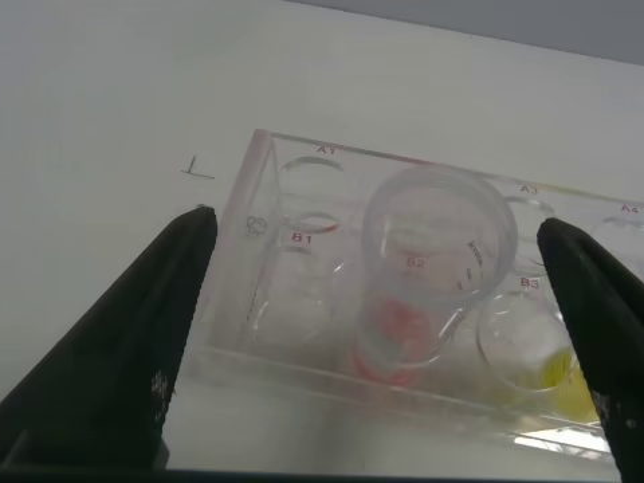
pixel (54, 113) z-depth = 0.25 meters
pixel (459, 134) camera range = 0.25 meters
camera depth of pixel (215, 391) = 0.18 meters
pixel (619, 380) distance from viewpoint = 0.08 meters
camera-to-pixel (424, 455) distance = 0.17 meters
